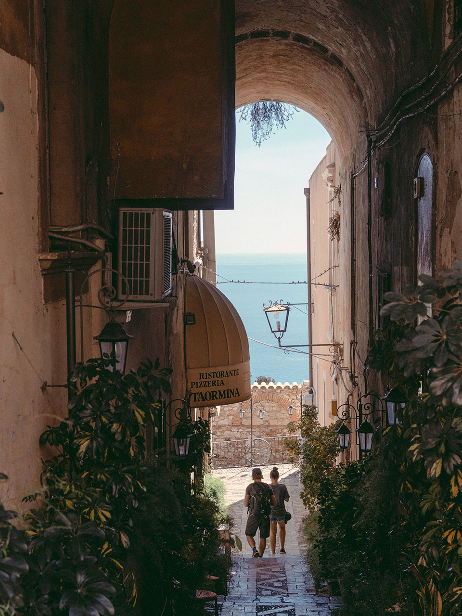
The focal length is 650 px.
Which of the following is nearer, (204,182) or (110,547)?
(110,547)

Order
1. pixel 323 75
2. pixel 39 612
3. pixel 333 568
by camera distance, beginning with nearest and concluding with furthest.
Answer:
pixel 39 612, pixel 333 568, pixel 323 75

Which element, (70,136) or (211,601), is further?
(211,601)

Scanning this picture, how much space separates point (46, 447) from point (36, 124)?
200cm

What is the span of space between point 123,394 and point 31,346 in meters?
0.61

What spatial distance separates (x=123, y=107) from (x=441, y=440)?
4.28 meters

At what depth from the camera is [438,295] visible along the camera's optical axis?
116 inches

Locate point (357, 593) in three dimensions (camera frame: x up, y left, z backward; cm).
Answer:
(-270, -120, -612)

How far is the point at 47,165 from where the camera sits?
4.34 meters

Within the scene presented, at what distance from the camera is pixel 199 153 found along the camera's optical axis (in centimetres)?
600

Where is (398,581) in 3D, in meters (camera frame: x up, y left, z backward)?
(-2.53, -1.55, -5.98)

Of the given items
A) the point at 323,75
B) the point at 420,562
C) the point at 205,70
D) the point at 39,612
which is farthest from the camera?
the point at 323,75

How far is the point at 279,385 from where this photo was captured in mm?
23719

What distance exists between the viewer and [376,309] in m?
8.28

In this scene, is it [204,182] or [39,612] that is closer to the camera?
[39,612]

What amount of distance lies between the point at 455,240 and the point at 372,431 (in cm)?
320

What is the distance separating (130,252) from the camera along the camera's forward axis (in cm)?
555

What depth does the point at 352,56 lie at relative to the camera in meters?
8.12

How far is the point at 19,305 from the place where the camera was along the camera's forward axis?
3.56 m

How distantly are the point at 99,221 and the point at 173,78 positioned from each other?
5.41 feet

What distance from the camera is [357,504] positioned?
698 centimetres

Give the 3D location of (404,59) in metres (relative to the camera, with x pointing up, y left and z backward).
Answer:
(2.33, -1.64, -6.08)

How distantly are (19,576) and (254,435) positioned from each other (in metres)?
21.2
